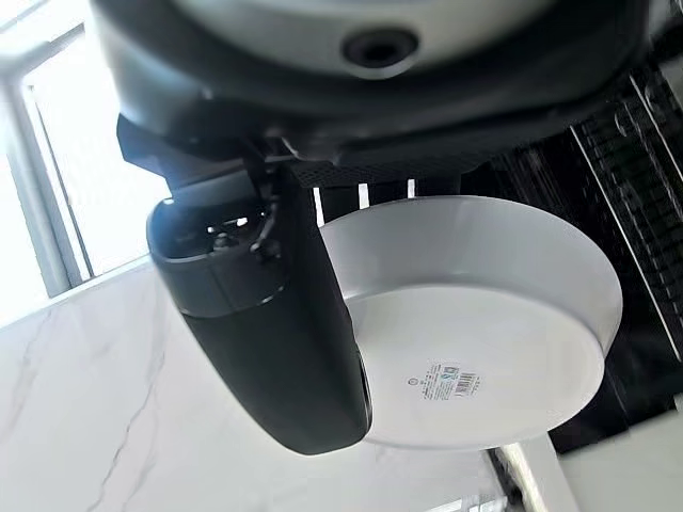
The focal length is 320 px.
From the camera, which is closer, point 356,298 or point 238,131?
point 238,131

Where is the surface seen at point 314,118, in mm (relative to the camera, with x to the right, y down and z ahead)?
(-4, -21, 46)

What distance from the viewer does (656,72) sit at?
0.414 m

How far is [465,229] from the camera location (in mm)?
114

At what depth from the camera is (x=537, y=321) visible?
0.396 ft

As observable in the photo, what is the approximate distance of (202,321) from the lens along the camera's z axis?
2.21 inches

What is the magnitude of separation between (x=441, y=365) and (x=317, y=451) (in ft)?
0.244

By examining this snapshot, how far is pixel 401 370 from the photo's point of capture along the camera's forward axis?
144mm

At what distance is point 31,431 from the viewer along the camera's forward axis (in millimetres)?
939

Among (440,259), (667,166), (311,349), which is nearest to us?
(311,349)

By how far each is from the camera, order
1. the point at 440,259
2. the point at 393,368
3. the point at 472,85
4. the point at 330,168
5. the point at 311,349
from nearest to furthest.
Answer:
the point at 472,85 < the point at 311,349 < the point at 330,168 < the point at 440,259 < the point at 393,368

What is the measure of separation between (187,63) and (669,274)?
58.9 centimetres

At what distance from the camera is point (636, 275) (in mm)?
426

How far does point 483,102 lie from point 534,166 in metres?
0.482

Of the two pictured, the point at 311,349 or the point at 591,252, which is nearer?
the point at 311,349

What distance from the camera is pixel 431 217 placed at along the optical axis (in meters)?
0.117

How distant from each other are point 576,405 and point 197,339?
0.577 feet

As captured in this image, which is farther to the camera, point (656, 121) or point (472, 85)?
point (656, 121)

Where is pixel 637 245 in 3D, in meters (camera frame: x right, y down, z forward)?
(0.394, -0.029, 0.426)

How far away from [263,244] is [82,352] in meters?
1.225

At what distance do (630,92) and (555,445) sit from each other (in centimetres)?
48.0

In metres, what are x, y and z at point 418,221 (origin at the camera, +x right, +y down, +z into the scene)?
(0.028, -0.017, 0.118)

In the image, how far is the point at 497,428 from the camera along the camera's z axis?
17.2cm
